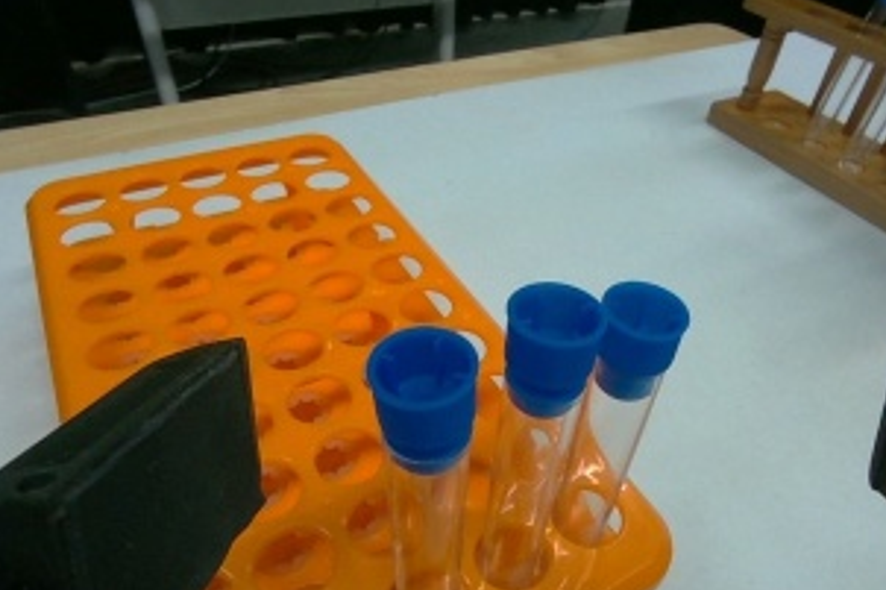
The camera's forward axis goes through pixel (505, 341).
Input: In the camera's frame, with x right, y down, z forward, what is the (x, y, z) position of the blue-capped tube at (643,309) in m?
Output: (0.026, -0.006, 0.121)
